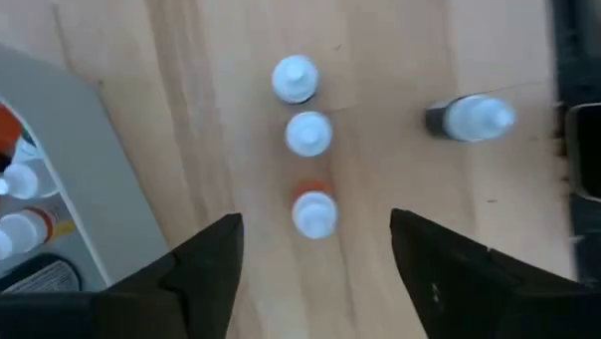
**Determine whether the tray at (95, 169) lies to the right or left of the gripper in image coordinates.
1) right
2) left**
2)

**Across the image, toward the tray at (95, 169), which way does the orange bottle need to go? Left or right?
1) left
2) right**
1)

